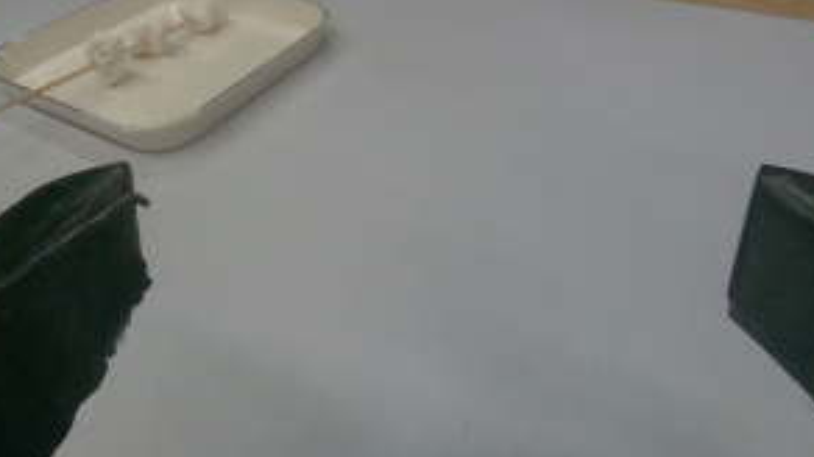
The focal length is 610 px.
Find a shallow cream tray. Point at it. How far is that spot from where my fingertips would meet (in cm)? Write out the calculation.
Where the fingertips would meet: at (420, 188), depth ≈ 11.2 cm
Shallow cream tray: at (182, 90), depth ≈ 32.5 cm
Ahead = object depth − fingertip depth = 32.5 − 11.2 = 21.3 cm
Right of the fingertips ≈ -11.1 cm
Down from the fingertips ≈ -4.0 cm
Distance = √(ahead² + right² + down²) = √(21.3² + (-11.1)² + (-4.0)²) = 24.3 cm
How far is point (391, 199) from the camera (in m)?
0.252
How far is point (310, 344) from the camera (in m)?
0.197
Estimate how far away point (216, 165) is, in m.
0.274
